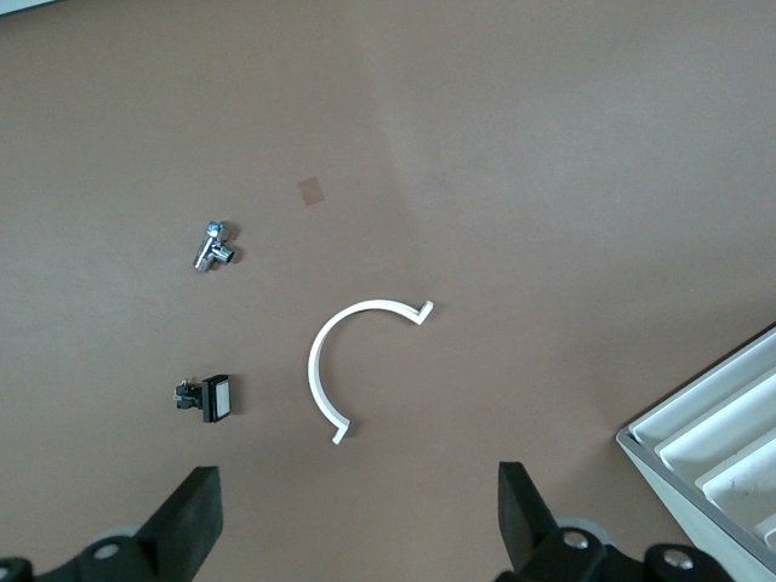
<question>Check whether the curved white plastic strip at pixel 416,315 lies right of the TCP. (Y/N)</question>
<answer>Y.</answer>
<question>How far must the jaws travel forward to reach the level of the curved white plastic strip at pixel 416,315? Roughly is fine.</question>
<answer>Approx. 15 in.</answer>
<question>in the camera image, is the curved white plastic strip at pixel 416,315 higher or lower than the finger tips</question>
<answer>Higher.</answer>
